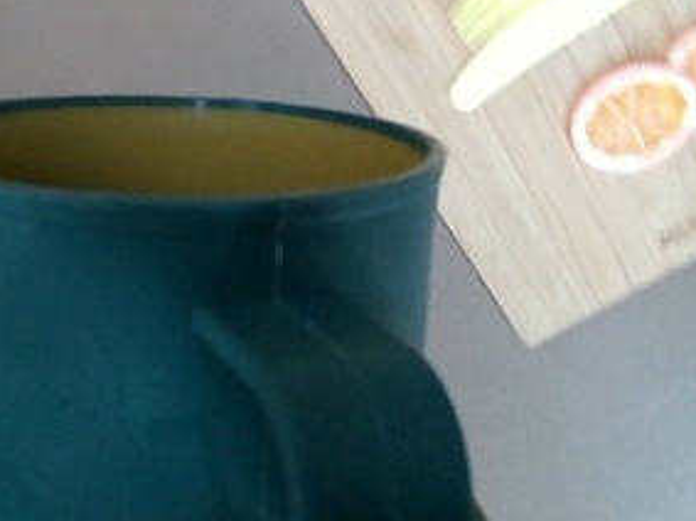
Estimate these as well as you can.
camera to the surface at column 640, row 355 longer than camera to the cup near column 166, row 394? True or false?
True.
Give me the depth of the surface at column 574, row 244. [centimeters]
Roughly 50.3 centimeters.
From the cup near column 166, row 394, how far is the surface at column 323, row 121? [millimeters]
Roughly 81 millimeters.
